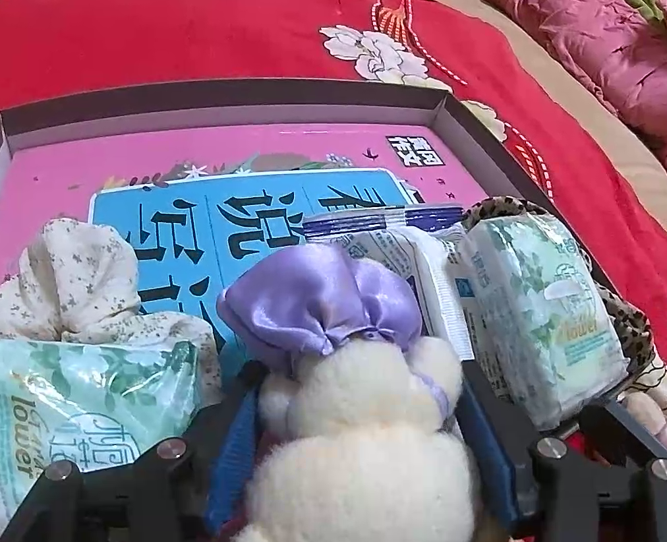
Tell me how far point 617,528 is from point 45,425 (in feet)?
0.44

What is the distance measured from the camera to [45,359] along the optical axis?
0.08 m

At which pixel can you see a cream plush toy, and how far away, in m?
(363, 470), 0.074 m

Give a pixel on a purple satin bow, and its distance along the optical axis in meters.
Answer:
(317, 305), 0.097 meters

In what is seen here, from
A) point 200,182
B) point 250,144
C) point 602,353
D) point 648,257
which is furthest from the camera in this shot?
point 648,257

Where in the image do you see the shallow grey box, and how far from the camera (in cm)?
(225, 94), 21.7 cm

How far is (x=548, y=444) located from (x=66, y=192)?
0.22 meters

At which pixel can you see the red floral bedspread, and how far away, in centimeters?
(172, 15), 29.2 centimeters

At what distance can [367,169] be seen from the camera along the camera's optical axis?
0.23 m

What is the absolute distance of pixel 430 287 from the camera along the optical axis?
142 mm

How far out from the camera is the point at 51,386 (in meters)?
0.08

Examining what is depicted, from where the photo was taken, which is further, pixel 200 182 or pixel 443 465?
pixel 200 182

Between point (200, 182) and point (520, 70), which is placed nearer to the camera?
point (200, 182)

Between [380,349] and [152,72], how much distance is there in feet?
0.86

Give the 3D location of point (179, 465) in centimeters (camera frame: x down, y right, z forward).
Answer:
(3.9, -3.2, 7.1)

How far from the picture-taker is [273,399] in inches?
3.86

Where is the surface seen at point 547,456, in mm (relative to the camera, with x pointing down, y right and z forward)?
(39, 44, 70)

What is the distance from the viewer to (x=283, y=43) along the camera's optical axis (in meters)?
0.31

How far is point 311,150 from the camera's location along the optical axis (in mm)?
233

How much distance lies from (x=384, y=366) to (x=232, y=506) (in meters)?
0.05

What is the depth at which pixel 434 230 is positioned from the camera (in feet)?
0.57
